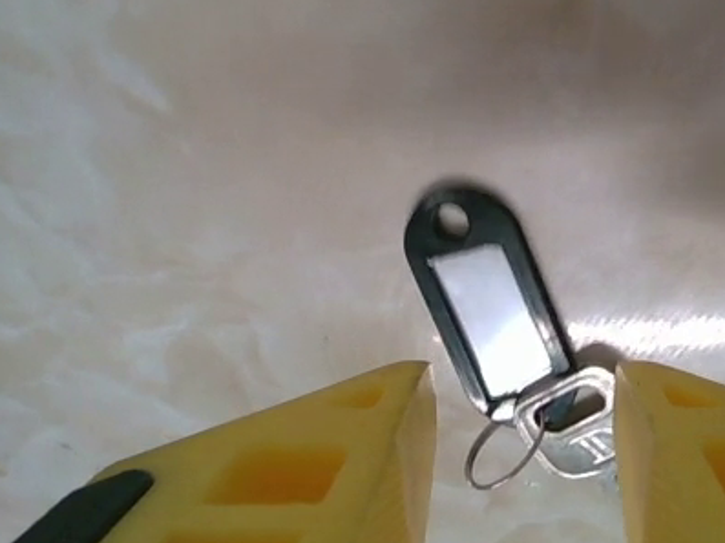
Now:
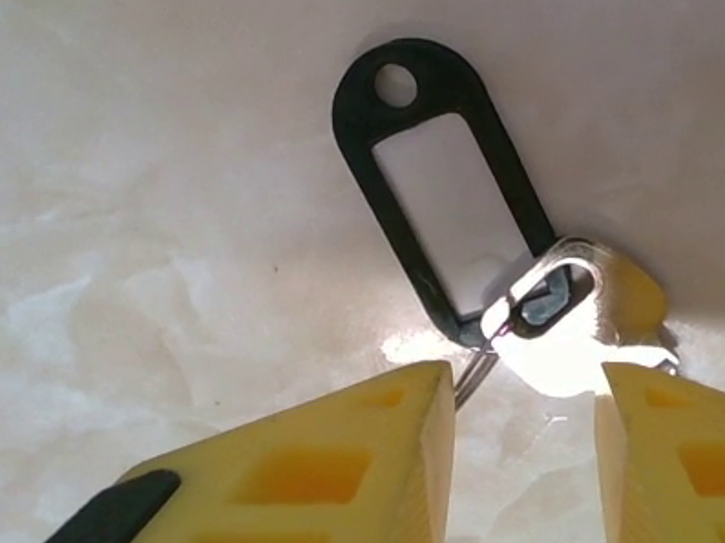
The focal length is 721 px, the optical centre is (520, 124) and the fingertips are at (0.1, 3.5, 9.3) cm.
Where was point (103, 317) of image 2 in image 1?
[193, 354]
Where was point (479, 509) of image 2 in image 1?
[465, 541]
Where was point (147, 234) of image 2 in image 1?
[232, 299]
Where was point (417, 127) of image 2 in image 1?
[466, 251]
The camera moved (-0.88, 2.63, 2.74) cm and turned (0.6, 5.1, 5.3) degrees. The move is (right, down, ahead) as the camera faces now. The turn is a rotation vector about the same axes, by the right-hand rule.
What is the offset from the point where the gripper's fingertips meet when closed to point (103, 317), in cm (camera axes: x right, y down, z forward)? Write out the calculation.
Same point in image 1: (193, 354)
Lens distortion: small
Corrected for the turn = (193, 354) rotated by (-0.6, -5.1, -5.3) degrees = (135, 407)
Parallax in y = 407 - 317 = 90 px
Pixels from centre = 407 - 124 = 283 px
Depth = (focal length · move down - pixels from centre · move ahead) / parallax = (721 · 2.63 - 283 · 2.74) / 90 = (1896.23 - 775.42) / 90 = 1120.81 / 90 = 12.5 cm
Right of the camera = (x - centre x) · depth / focal length = (103 - 520) · 12.5 / 721 = -7.2 cm
Down from the camera = (y - centre y) · depth / focal length = (317 - 124) · 12.5 / 721 = 3.3 cm
Offset = (right, down, depth) - fingertips = (-7.2, 3.3, 12.5) - (0.1, 3.5, 9.3) = (-7.3, -0.2, 3.2) cm
Between the fingers? no
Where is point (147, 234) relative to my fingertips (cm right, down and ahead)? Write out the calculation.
Same point in image 1: (232, 299)
Lens distortion: small
Corrected for the turn = (232, 299) rotated by (-0.6, -5.1, -5.3) degrees = (173, 344)
Parallax in y = 344 - 234 = 110 px
Pixels from centre = 344 - 124 = 220 px
Depth = (focal length · move down - pixels from centre · move ahead) / parallax = (721 · 2.63 - 220 · 2.74) / 110 = (1896.23 - 602.8) / 110 = 1293.43 / 110 = 11.8 cm
Right of the camera = (x - centre x) · depth / focal length = (147 - 520) · 11.8 / 721 = -6.1 cm
Down from the camera = (y - centre y) · depth / focal length = (234 - 124) · 11.8 / 721 = 1.8 cm
Offset = (right, down, depth) - fingertips = (-6.1, 1.8, 11.8) - (0.1, 3.5, 9.3) = (-6.2, -1.7, 2.5) cm
Between the fingers? no
